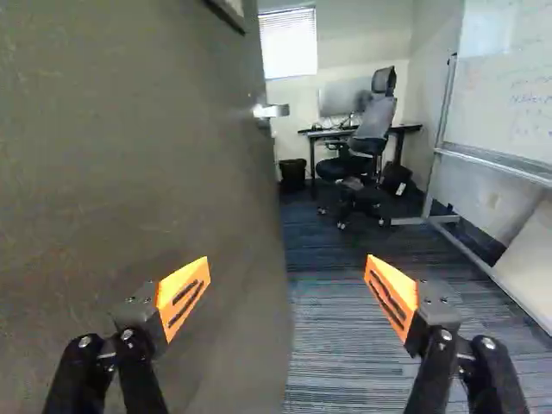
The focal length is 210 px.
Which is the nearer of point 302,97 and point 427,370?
point 427,370

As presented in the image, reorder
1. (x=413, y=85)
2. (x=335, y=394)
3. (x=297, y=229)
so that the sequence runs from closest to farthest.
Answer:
(x=335, y=394) → (x=297, y=229) → (x=413, y=85)

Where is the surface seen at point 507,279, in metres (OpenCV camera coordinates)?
(1.222, 0.350, 1.089)

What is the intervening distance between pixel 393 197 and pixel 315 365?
2.049 metres

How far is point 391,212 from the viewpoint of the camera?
2.024 metres

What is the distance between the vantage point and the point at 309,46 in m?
2.338

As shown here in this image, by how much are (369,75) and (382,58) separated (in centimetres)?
21.1

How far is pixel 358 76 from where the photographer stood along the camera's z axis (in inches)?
96.72

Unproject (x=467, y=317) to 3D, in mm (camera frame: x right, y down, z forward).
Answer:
(908, 505, 998)

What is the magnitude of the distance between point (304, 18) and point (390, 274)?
9.998 feet

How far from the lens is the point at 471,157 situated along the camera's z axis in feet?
3.720

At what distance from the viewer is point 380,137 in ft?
5.540

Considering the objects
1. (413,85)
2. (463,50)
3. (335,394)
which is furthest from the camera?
(413,85)

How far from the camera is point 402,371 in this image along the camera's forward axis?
819 mm

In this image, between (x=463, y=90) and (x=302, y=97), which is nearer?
(x=463, y=90)

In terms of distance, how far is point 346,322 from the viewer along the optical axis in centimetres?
104.0

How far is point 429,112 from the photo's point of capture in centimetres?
206.9

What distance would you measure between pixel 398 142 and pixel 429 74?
2.602 feet

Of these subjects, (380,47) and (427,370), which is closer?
(427,370)

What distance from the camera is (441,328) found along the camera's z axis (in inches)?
4.41

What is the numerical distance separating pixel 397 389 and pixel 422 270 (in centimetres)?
76.5

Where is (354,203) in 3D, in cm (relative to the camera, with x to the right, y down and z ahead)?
(75.2, -12.3, 216.9)

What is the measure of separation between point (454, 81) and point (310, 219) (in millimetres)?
1440
